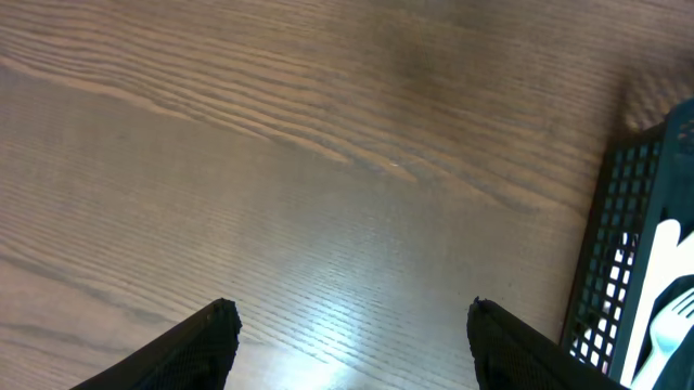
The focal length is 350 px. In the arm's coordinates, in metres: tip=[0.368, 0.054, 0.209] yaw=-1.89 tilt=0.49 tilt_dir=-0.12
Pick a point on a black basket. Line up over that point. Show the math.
Black basket: at (644, 191)
Where the gripper would land: (373, 240)
Error right in the image ~ 0.173 m
Error up in the image ~ 0.043 m
Image right, in the arm's axes = (cos(yaw), sin(yaw)) = (cos(-1.89), sin(-1.89)) = (-0.314, -0.949)
Image up, in the arm's axes = (-sin(yaw), cos(yaw)) = (0.949, -0.314)
Move = error right * image right + error up * image up = 0.173 * (-0.314, -0.949) + 0.043 * (0.949, -0.314) = (-0.014, -0.178) m
New position = tip + move = (0.368, 0.054) + (-0.014, -0.178) = (0.354, -0.124) m
Distance to move = sqrt((-0.014)**2 + (-0.178)**2) = 0.179 m
Lined up to begin with (within 0.02 m)? 0.179 >= 0.02, so no
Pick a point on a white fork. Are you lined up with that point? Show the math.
White fork: at (673, 321)
Where the gripper would land: (373, 240)
Error right in the image ~ 0.239 m
Error up in the image ~ -0.058 m
Image right, in the arm's axes = (cos(yaw), sin(yaw)) = (cos(-1.89), sin(-1.89)) = (-0.314, -0.949)
Image up, in the arm's axes = (-sin(yaw), cos(yaw)) = (0.949, -0.314)
Move = error right * image right + error up * image up = 0.239 * (-0.314, -0.949) + (-0.058) * (0.949, -0.314) = (-0.130, -0.209) m
New position = tip + move = (0.368, 0.054) + (-0.130, -0.209) = (0.238, -0.155) m
Distance to move = sqrt((-0.130)**2 + (-0.209)**2) = 0.246 m
Lined up (within 0.02 m)? 0.246 >= 0.02, so no
